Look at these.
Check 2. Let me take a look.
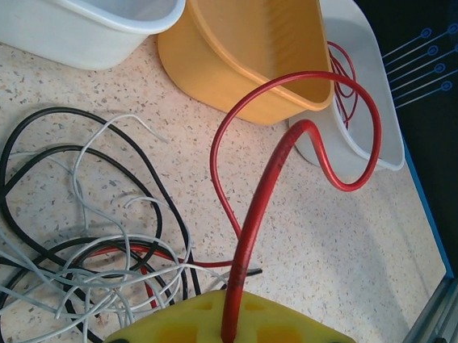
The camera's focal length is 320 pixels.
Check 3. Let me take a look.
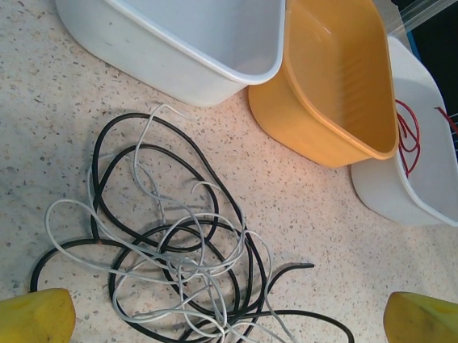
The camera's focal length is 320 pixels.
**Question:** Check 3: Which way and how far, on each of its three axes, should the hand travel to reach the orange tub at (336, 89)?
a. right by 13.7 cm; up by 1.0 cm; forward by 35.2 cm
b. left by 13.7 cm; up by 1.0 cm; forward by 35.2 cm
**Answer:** a

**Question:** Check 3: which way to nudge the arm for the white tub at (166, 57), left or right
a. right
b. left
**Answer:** b

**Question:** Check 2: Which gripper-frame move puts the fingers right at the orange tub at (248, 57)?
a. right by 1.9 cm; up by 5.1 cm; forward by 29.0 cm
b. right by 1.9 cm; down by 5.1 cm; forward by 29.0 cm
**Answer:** a

